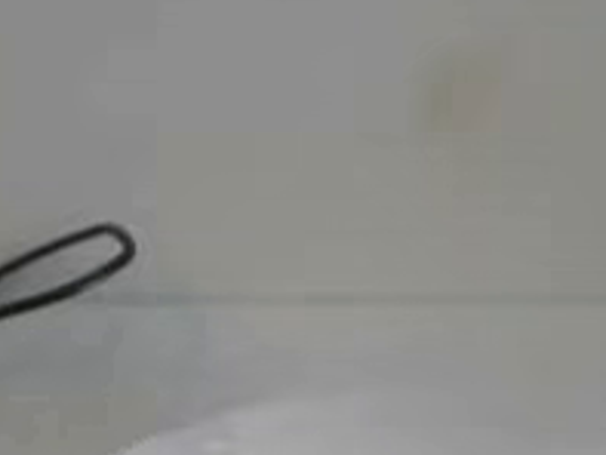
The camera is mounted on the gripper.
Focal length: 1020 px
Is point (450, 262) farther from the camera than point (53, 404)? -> yep
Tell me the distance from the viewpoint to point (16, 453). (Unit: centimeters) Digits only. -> 52.3
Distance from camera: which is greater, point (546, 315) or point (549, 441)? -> point (546, 315)
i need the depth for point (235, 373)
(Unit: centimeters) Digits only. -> 59.3
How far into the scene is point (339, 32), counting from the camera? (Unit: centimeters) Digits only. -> 65.8
